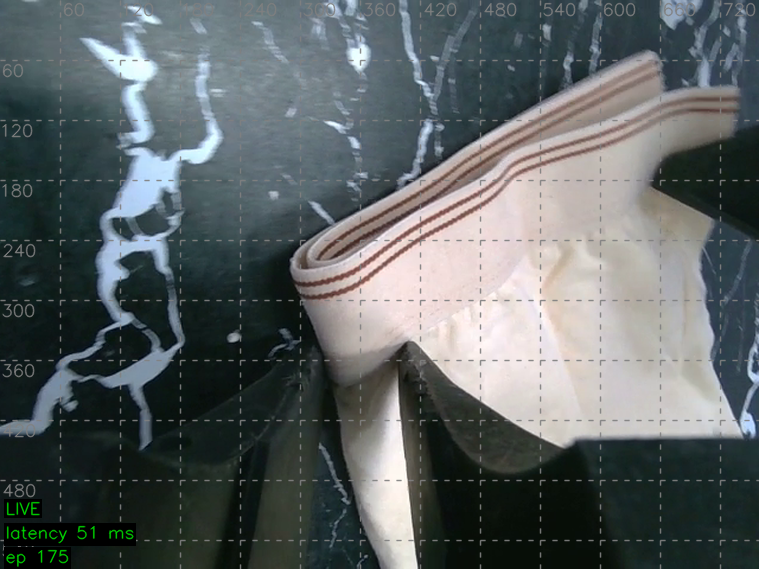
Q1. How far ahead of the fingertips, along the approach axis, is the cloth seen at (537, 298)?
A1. 1.3 in

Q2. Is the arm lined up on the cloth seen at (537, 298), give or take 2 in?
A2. nope

